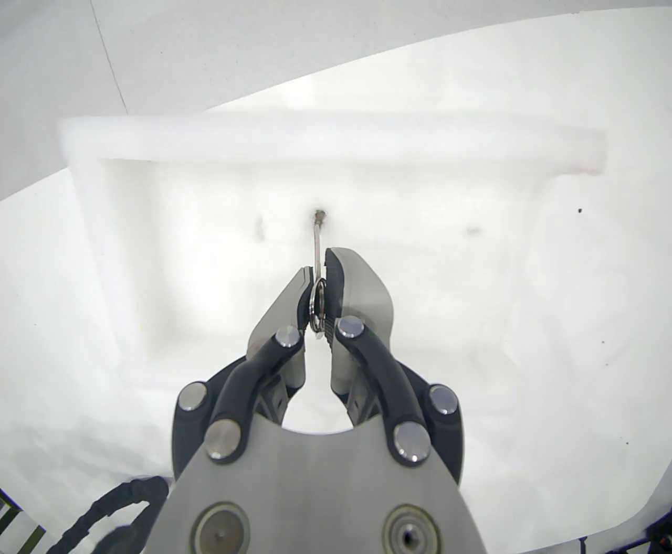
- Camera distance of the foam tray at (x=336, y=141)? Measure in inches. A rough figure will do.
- 6 inches.
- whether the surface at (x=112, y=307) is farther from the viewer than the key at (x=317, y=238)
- Yep.
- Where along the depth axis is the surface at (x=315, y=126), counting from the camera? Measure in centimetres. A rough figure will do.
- 14 centimetres.
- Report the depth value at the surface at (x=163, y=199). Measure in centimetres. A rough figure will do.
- 16 centimetres.
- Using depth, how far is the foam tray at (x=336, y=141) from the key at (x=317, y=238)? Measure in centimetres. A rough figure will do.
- 6 centimetres.
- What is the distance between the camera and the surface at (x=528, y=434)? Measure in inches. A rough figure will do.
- 8 inches.
